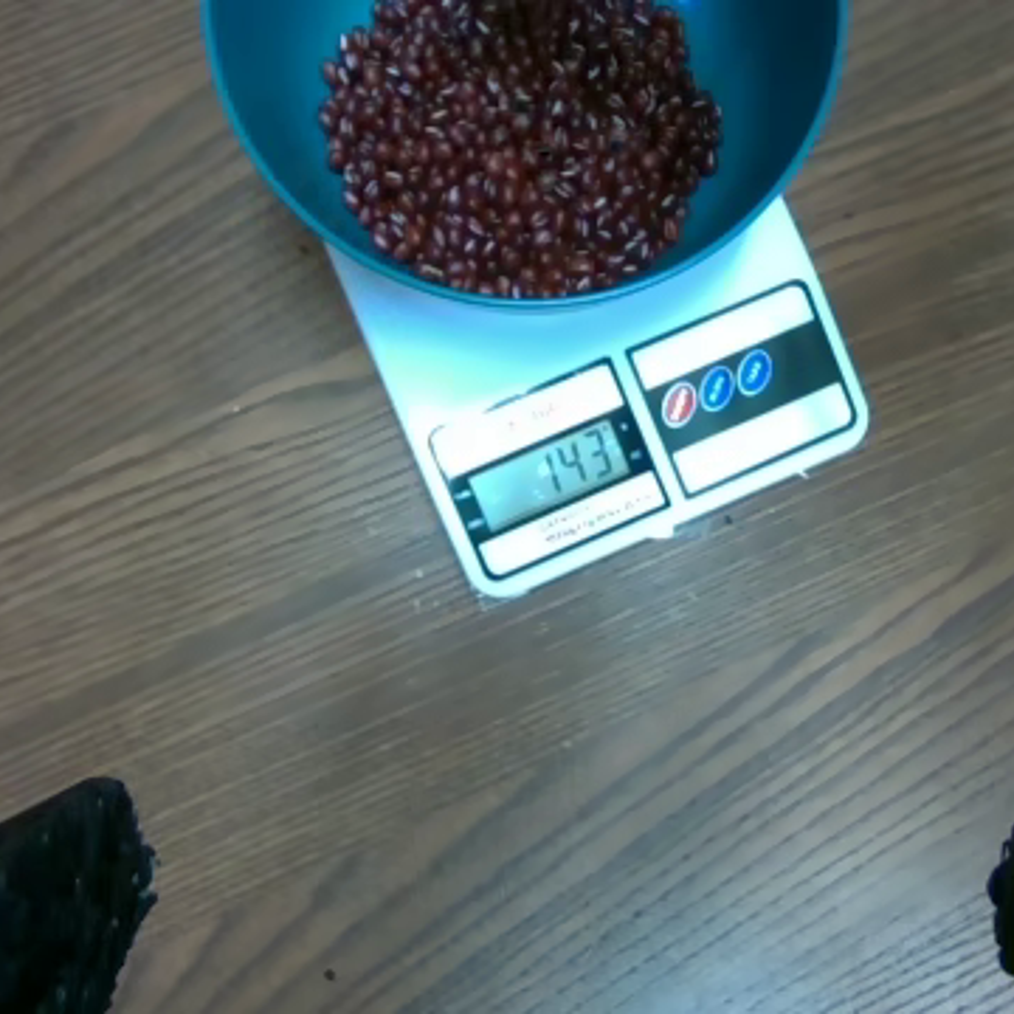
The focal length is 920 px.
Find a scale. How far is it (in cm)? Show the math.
Pixel: (604, 418)
Edges: (408, 430), (812, 273)
Size in the image = √((812 - 408)² + (430 - 273)²) = 433 px
Physical size ≈ 15.0 cm
Depth = focal length · physical size / size in the image = 920 · 15.0 / 433 = 31.9 cm
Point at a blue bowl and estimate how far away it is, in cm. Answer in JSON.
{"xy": [767, 43], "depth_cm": 28.0}
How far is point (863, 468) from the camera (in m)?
0.339
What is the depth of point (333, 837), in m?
0.321
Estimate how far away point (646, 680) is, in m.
0.330
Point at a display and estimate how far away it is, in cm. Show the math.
Pixel: (567, 466)
Edges: (481, 505), (620, 445)
Size in the image = √((620 - 481)² + (505 - 445)²) = 151 px
Physical size ≈ 5.2 cm
Depth = focal length · physical size / size in the image = 920 · 5.2 / 151 = 31.7 cm
